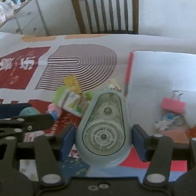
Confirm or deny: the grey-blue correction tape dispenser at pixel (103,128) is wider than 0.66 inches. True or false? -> true
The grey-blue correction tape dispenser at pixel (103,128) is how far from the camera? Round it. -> about 5 inches
